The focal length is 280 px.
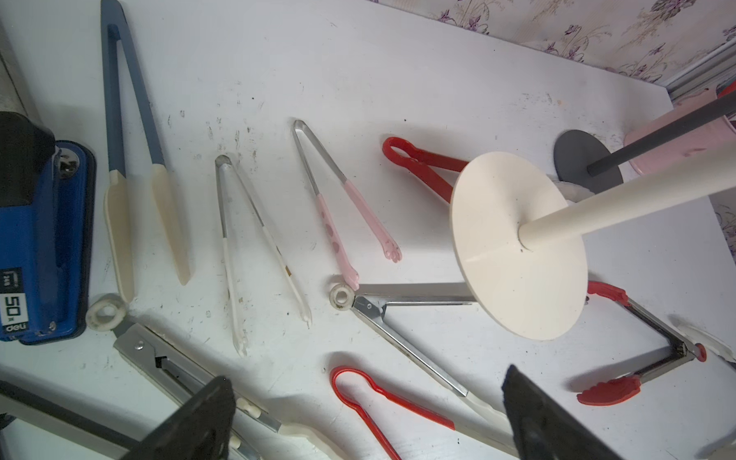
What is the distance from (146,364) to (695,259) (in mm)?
757

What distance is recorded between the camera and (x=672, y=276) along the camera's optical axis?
0.427 meters

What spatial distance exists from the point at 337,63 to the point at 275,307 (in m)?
0.288

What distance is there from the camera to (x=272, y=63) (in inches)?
12.95

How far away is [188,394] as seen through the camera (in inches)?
8.24

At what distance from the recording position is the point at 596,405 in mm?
295

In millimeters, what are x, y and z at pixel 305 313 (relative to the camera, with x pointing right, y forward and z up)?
(-55, 242, -68)

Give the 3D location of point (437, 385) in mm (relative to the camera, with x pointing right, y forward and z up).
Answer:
(71, 281, -149)

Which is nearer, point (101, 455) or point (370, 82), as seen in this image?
point (101, 455)

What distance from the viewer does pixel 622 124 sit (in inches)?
19.93

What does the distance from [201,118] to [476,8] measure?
45.4 centimetres

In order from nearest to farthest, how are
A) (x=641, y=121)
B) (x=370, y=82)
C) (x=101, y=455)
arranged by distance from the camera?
(x=101, y=455), (x=370, y=82), (x=641, y=121)

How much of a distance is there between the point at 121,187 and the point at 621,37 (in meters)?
0.808

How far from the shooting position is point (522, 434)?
0.274ft

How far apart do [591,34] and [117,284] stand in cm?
78.4

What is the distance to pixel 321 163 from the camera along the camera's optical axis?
312 millimetres

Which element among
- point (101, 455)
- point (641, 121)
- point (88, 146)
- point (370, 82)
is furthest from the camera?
point (641, 121)

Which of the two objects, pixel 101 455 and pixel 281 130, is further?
pixel 281 130

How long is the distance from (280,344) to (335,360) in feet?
0.174

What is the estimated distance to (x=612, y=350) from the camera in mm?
355

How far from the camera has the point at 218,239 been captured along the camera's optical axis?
0.858 ft

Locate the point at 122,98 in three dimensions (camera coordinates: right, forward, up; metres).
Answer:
(-0.239, 0.271, 0.120)
